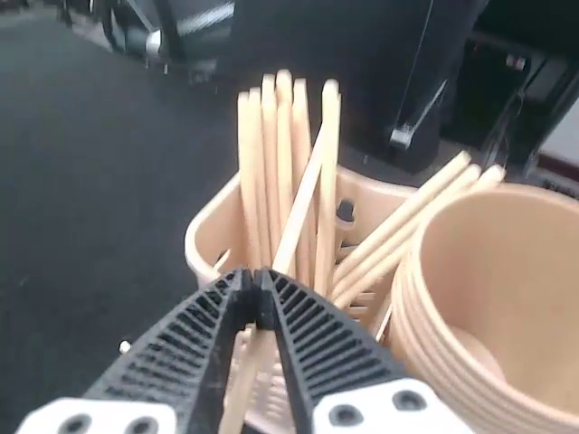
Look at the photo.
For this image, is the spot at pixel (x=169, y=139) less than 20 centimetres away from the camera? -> no
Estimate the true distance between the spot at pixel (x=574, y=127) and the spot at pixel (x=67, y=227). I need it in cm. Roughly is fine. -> 126
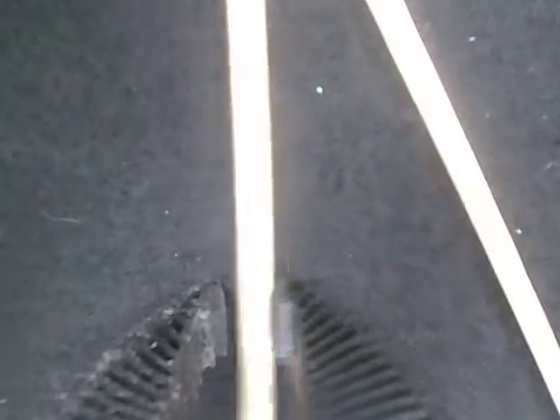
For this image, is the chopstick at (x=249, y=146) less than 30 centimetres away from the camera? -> yes
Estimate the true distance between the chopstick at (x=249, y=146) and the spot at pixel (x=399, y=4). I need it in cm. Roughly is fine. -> 4
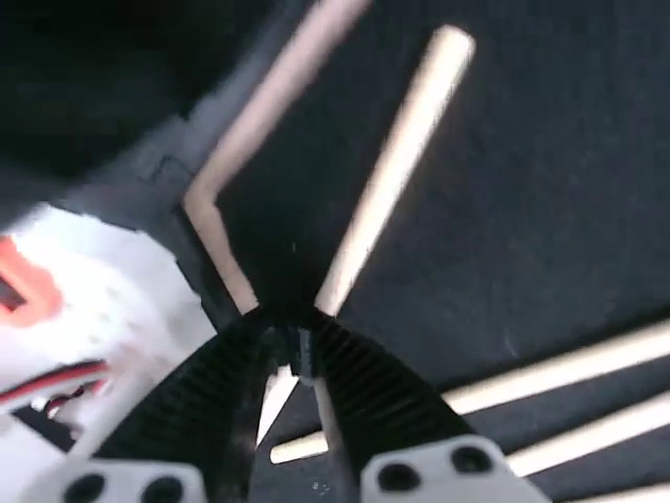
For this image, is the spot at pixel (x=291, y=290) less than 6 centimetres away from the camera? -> no
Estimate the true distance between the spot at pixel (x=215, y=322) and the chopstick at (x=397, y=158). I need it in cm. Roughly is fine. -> 7
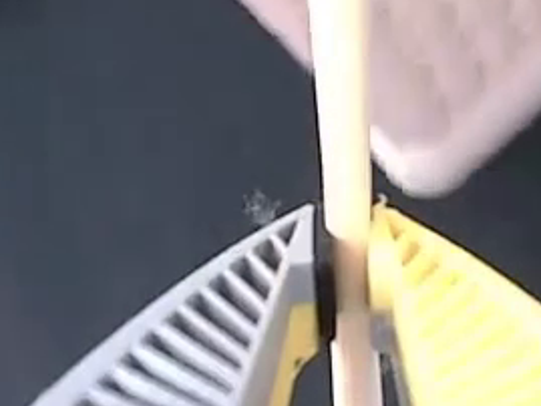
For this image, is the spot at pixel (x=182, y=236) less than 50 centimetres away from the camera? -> yes
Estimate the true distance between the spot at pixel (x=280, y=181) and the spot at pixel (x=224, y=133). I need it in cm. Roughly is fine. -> 4
